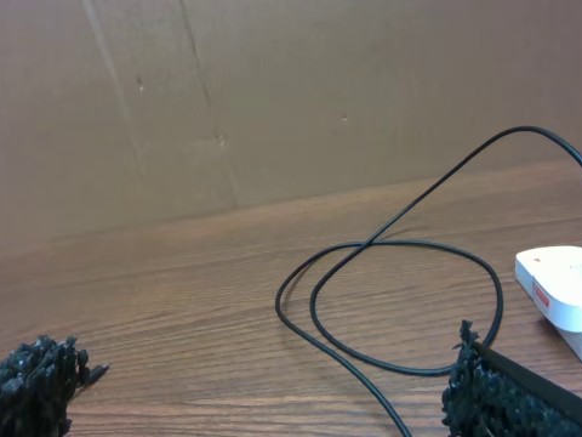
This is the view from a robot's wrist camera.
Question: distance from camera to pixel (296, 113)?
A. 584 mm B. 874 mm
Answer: A

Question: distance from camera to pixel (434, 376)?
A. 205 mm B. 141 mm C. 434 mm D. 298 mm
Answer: D

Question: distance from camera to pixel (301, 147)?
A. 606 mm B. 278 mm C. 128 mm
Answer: A

